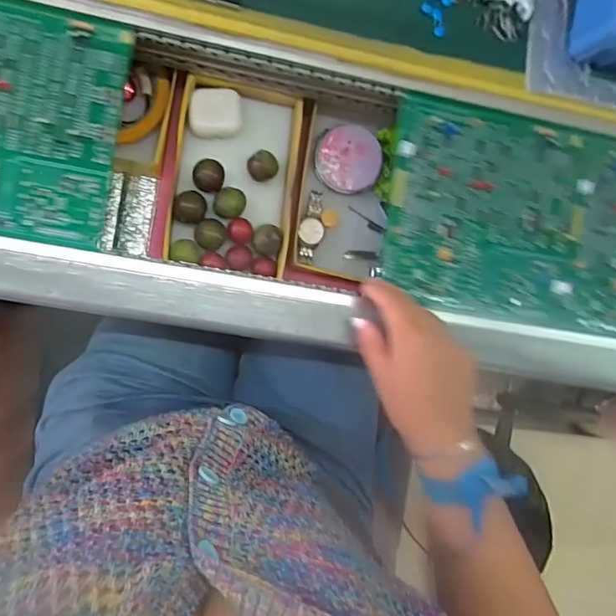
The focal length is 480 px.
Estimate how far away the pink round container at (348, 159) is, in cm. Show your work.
Endpoints: (348, 124), (348, 194)
Physical size ~ 7.3 cm
Size in pixels = 194 - 124 = 70 px
Depth = focal length * physical size / size in pixels = 480 * 7.3 / 70 = 50.1 cm
